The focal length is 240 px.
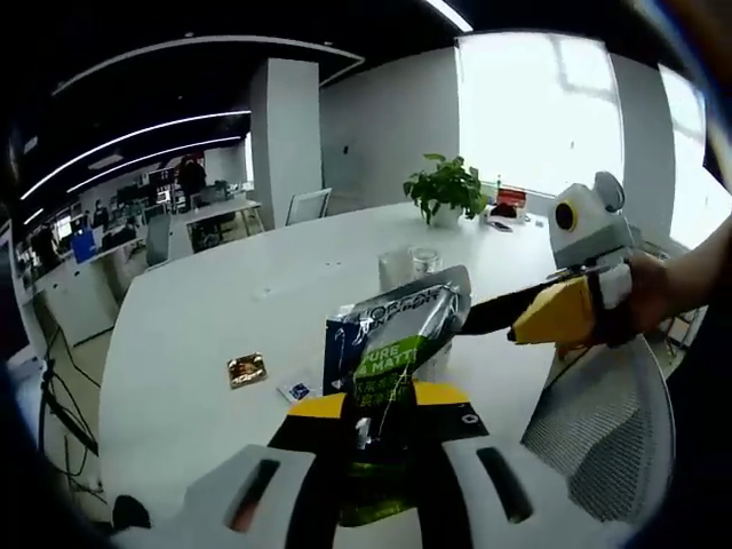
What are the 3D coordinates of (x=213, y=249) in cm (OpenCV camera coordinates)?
(-69.9, -10.5, 90.3)

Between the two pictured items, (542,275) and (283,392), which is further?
(542,275)

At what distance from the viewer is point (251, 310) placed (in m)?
0.491

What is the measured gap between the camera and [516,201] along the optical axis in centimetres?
140.4

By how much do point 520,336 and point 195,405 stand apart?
40.8 centimetres

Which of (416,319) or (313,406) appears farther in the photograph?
(416,319)

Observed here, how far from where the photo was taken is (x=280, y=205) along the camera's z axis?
275.4 cm

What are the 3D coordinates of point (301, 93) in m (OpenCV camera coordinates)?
(-0.885, -2.286, 2.341)

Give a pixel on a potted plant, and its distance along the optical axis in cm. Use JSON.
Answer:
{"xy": [446, 185], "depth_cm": 95.5}

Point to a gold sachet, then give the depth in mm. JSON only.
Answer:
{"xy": [245, 371], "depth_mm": 331}

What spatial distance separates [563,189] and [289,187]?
3.070 m

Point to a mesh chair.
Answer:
(595,435)

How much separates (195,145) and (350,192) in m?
4.122

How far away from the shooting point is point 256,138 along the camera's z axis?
2.500 metres

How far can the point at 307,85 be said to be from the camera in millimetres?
2334

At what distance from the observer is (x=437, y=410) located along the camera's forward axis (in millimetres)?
82

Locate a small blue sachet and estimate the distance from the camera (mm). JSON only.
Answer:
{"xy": [300, 391], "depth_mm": 304}

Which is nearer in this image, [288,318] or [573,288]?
[573,288]

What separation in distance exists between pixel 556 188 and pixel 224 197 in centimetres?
428.3

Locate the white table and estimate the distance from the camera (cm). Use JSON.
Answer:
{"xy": [206, 320], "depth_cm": 44.8}

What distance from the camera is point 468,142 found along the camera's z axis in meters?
2.198

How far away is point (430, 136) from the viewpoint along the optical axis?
242.4 cm
